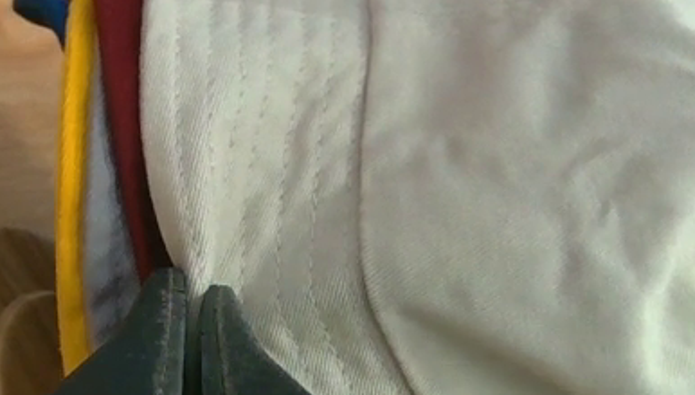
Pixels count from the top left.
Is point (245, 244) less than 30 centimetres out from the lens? Yes
